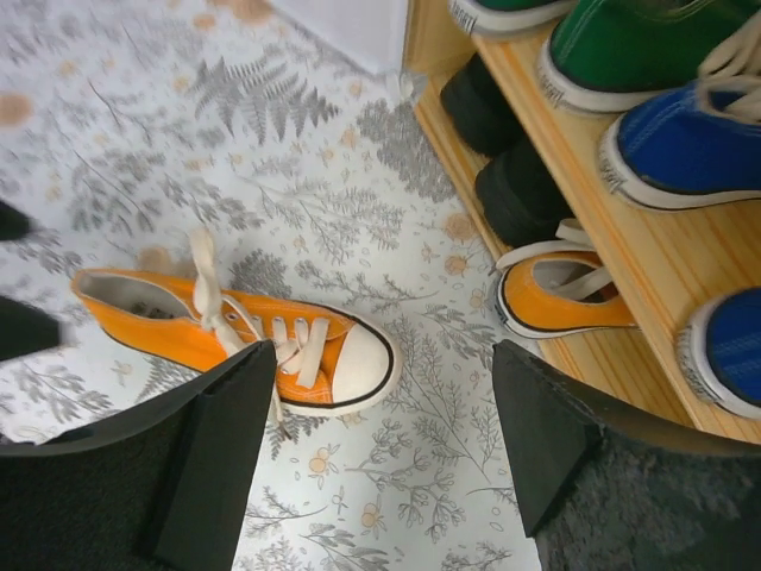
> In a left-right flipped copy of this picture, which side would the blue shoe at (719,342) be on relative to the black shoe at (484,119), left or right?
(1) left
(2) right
1
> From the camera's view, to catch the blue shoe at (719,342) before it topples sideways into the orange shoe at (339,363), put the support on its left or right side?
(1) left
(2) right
1
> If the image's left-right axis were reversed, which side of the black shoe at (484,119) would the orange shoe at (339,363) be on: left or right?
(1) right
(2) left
1
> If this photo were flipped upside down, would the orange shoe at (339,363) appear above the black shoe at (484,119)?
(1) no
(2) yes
2
